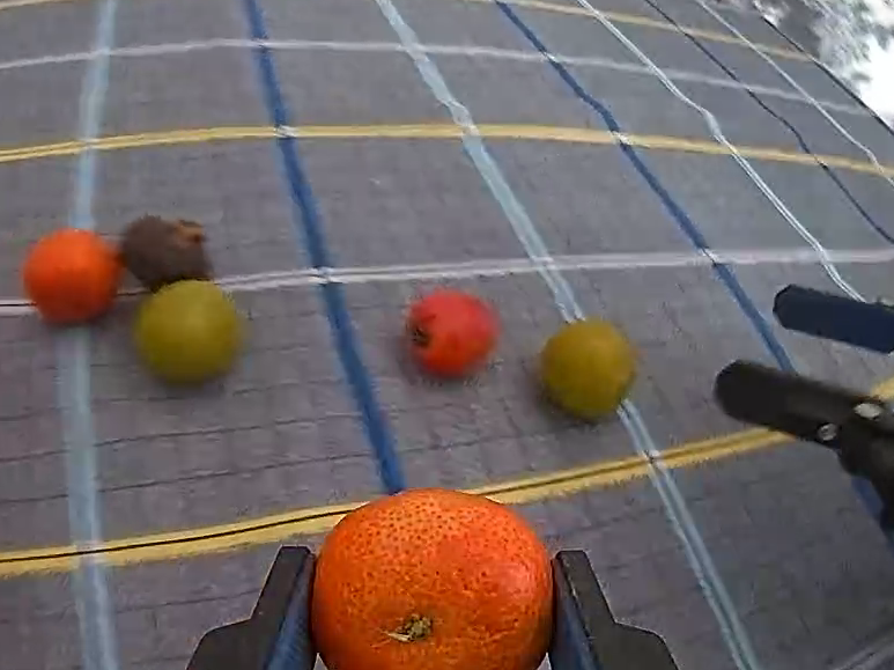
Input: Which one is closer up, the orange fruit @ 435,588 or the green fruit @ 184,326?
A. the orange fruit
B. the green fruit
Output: A. the orange fruit
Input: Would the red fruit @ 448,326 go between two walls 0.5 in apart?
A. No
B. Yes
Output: A. No
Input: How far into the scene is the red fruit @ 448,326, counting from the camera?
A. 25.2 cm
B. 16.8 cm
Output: A. 25.2 cm
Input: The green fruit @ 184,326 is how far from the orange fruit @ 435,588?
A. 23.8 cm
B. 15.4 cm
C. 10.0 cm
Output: B. 15.4 cm
